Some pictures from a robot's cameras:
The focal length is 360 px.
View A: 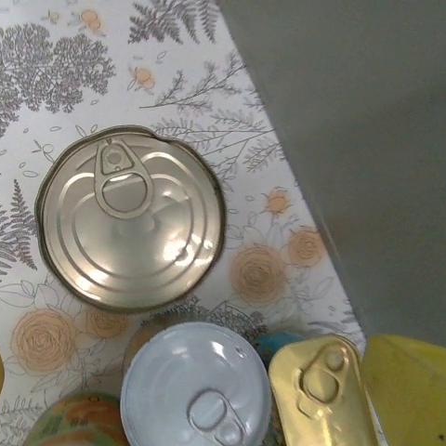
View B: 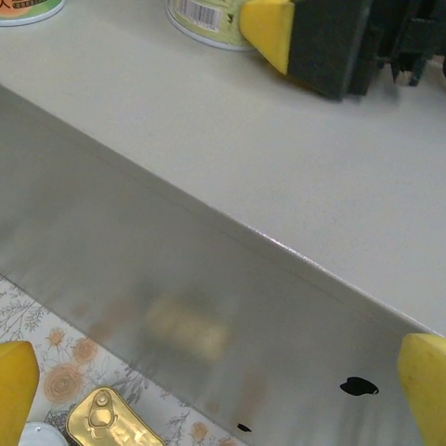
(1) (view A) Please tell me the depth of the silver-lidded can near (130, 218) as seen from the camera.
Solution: 14.1 cm.
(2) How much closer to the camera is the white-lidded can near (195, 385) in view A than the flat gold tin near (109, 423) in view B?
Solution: 17.3 cm.
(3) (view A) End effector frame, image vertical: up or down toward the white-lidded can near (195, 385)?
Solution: Down.
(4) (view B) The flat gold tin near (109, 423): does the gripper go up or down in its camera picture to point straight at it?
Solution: Down.
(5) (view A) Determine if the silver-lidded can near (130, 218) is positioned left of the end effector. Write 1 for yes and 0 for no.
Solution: 1
